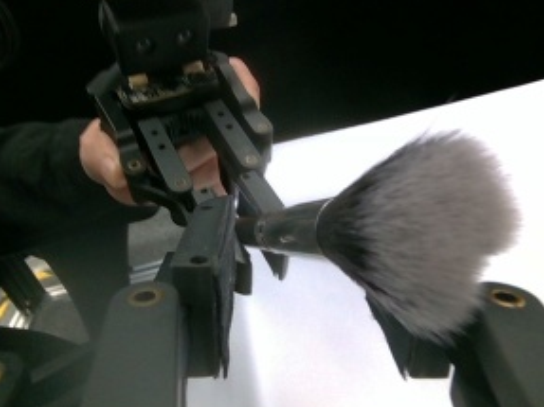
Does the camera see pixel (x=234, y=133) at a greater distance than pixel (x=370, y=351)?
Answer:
no
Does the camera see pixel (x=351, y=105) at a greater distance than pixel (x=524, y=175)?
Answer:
yes
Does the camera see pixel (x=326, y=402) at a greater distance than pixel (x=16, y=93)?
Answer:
no
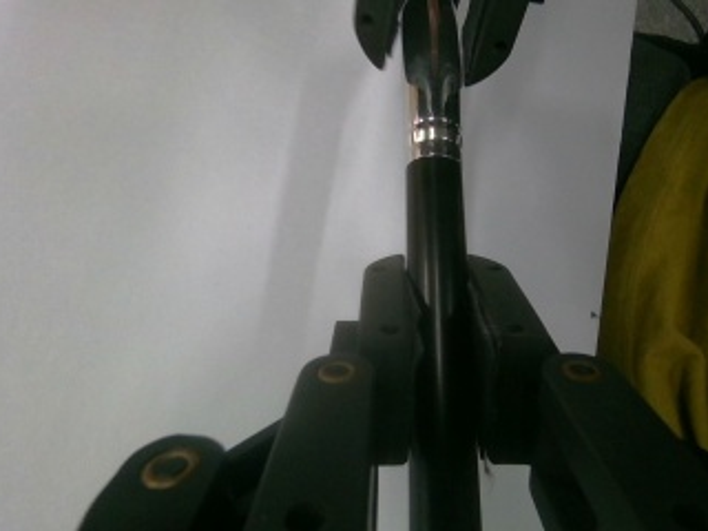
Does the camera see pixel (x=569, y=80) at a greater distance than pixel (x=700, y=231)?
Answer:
no
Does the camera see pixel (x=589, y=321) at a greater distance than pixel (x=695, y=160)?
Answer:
no
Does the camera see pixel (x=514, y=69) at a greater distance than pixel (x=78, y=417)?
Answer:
yes
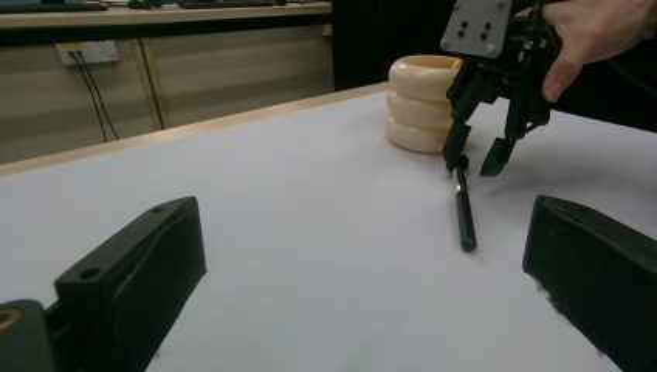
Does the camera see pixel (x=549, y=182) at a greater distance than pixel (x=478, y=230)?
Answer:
yes
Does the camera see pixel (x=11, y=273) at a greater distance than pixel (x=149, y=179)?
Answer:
no
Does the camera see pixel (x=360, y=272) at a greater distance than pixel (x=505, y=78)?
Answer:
no
